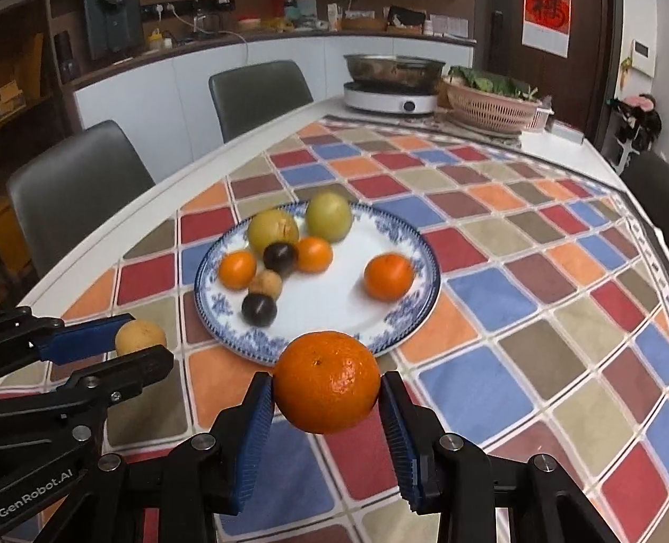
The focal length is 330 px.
Estimate how far point [157, 192] lies from point [241, 532] in the physical scene. I need it in mm. No need to be exact. Say it as you would aloud.
Four hundred eighty-one millimetres

Estimate how far point [256, 133] lies from point [217, 151] in the physical scene. I need it in mm. No need to be exact. Say it as you would aloud.
One hundred eleven millimetres

Estimate how far point [259, 122] lies from point [85, 185] in the physical scene. I need it in mm. No need to be exact. Say it as you would aloud.
Five hundred ten millimetres

Distance of point [256, 133] from the lens, in mm? No need to be exact. Say it as you would aloud.
Six hundred forty-five millimetres

What is the distance between the camera and point [217, 151], in mm? No need to be exact. Say it as you would aloud.
Five hundred seventy-six millimetres

Would point [157, 192] be more than 200 millimetres from the camera in this shot? Write 1 for yes and 0 for no.
1

